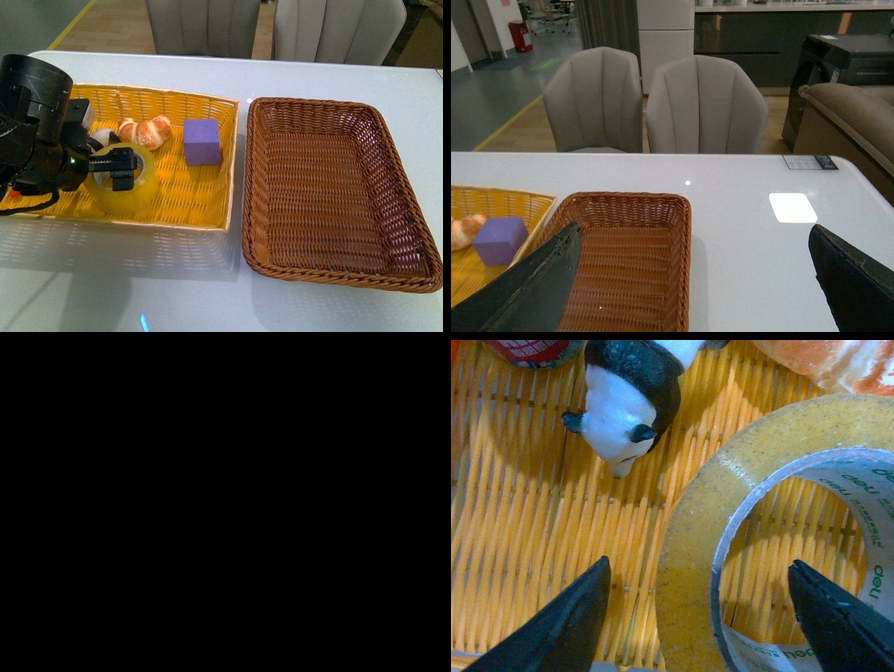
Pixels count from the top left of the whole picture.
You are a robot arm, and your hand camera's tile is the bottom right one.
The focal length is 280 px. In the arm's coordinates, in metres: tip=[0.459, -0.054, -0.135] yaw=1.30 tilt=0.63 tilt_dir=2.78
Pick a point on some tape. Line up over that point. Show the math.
Tape: pixel (686, 547)
Going straight down, the gripper lands at: (696, 567)
Offset right in the image ≈ -0.007 m
Offset up in the image ≈ 0.007 m
Image right, in the arm's axes = (cos(yaw), sin(yaw)) = (cos(1.30), sin(1.30)) = (0.267, 0.964)
Image up, in the arm's axes = (-sin(yaw), cos(yaw)) = (-0.964, 0.267)
Move = offset right · image right + offset up · image up = -0.007 · (0.267, 0.964) + 0.007 · (-0.964, 0.267) = (-0.009, -0.005) m
Target = tip + move = (0.459, -0.054) + (-0.009, -0.005) = (0.450, -0.059) m
Distance to move = √((-0.009)² + (-0.005)²) = 0.010 m
Lined up before moving (within 0.02 m)? 0.010 < 0.02, so yes
